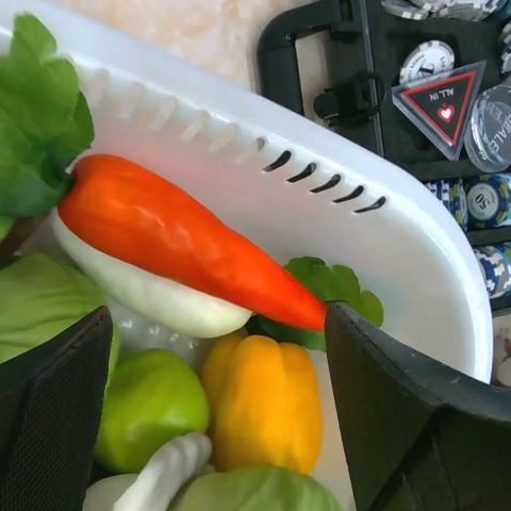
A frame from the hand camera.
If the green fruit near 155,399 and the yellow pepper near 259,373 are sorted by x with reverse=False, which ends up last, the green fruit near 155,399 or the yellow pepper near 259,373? the yellow pepper
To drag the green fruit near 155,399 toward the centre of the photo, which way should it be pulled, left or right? right
